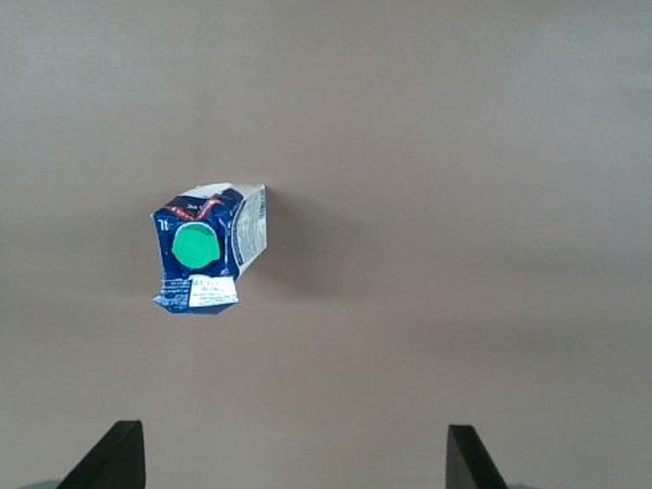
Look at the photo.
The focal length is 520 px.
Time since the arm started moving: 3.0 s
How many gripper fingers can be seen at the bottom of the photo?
There are two gripper fingers in view.
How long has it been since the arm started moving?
3.0 s
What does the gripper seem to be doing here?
Approaching an object to pick it up
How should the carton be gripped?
Gently by its sides, without crushing it
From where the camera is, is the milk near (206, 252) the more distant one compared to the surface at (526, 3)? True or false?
False
